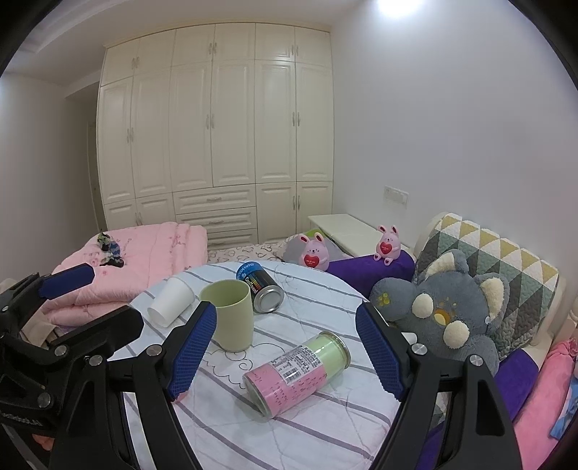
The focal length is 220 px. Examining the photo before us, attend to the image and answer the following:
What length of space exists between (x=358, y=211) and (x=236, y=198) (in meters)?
1.118

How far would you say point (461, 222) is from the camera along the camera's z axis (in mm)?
766

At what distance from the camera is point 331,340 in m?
0.276

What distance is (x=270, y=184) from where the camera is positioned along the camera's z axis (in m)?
2.063

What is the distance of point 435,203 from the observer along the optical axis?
1013 mm

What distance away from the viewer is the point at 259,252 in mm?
1667

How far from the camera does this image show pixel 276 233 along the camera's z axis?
226.7 centimetres

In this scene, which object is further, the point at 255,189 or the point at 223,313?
the point at 255,189

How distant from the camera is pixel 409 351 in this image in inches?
2.80

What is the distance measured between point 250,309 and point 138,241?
1.240 meters

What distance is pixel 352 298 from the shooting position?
457 millimetres

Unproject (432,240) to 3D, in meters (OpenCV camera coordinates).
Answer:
(0.662, -0.034, 0.841)

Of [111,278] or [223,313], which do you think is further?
[111,278]

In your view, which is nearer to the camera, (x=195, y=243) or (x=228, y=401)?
(x=228, y=401)

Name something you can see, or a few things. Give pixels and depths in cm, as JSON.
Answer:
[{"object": "white cup", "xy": [171, 303], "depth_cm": 36.9}, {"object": "grey plush", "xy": [448, 311], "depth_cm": 58.1}]

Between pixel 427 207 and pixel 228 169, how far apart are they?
1646 millimetres

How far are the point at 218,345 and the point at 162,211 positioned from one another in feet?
6.308

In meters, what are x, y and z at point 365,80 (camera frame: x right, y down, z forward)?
(0.638, -1.327, 1.318)
